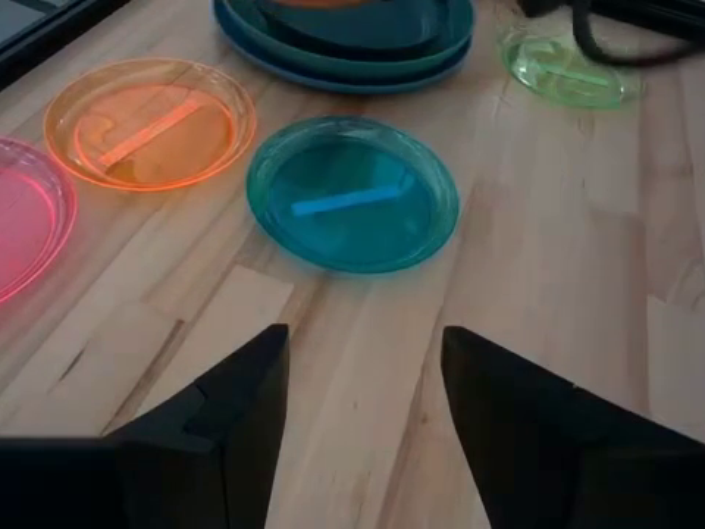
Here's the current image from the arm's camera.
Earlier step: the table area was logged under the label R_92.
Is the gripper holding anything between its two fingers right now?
No, there is nothing between the fingers.
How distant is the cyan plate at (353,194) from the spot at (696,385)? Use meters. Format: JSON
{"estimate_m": 0.264}
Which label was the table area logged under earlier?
R_92
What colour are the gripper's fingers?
Black
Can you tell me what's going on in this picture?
A gripper with two black fingers is over a light wooden surface with several colourful see-through plates and a stack of darker dishes at the back.
